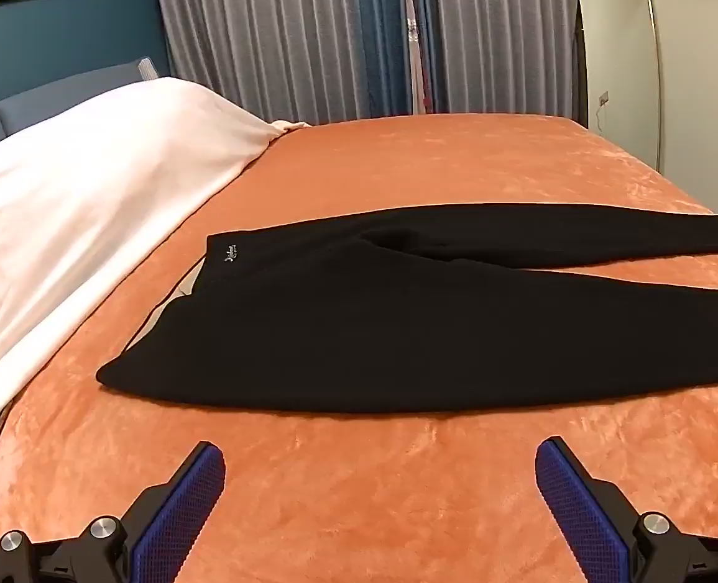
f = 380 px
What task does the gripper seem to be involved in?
It seems to be getting ready to fold or handle a pair of black pants laid out on a bed.
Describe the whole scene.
A pair of black pants lies flat on a bed with an orange, velvety cover, and a pale blanket is bunched up on the left. Grey and blue curtains hang behind the bed. Two dark gripper fingers with blue pads reach in from the bottom corners.
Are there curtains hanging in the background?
Yes, behind the bed.
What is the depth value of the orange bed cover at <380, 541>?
0.193 metres
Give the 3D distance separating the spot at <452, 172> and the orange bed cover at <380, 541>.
0.729 metres
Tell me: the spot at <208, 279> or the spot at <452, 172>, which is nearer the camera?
The spot at <208, 279>
